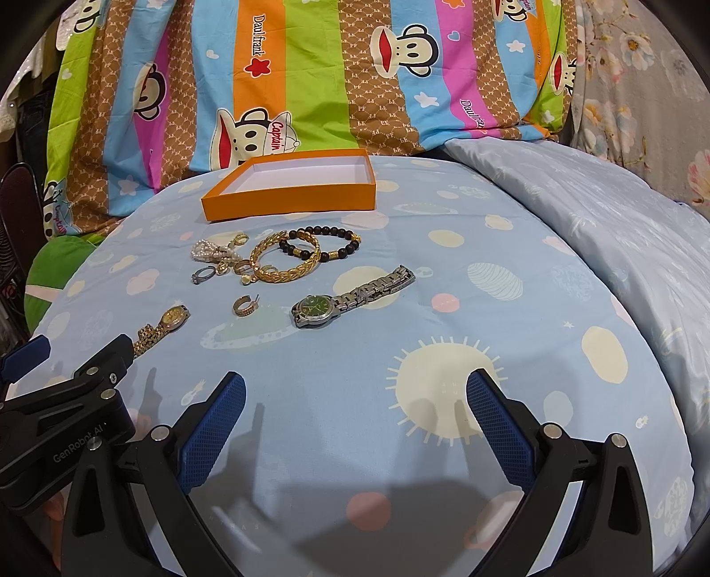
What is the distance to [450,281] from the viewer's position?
0.20m

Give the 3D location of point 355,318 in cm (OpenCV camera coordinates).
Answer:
(-0.1, 1.3, 17.6)

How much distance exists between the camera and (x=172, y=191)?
42.5 cm

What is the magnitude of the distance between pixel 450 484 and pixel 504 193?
403mm

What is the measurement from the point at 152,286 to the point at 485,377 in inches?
10.71

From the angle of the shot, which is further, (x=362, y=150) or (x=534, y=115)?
(x=534, y=115)

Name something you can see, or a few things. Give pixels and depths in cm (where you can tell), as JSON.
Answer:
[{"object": "gold hoop earring", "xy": [246, 306]}, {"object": "silver watch", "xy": [350, 299], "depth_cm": 18.4}, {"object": "gold bangle", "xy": [286, 262]}, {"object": "black bead bracelet", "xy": [321, 244]}, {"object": "gold watch", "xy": [162, 328], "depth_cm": 16.6}, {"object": "open orange box", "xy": [288, 199], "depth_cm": 28.2}]

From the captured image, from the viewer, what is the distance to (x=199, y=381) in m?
0.14

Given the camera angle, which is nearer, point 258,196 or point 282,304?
point 282,304

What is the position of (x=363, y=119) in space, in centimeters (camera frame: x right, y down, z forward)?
(1.5, -41.9, 54.6)

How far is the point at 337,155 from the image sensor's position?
427 millimetres

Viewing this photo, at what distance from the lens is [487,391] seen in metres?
0.09

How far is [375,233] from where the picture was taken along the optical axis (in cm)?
25.5

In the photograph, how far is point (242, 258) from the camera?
9.00 inches

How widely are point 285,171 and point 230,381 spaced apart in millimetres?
419

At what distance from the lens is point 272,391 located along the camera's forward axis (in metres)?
0.14

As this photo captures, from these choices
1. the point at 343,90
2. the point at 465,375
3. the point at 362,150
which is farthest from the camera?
the point at 343,90

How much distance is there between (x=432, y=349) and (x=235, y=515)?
0.460 ft
